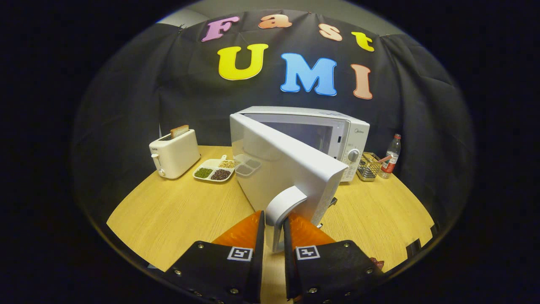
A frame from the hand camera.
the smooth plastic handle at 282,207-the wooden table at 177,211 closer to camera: The smooth plastic handle.
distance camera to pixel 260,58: 59.9 cm.
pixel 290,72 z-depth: 64.0 cm.
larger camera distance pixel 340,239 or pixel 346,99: Pixel 346,99.
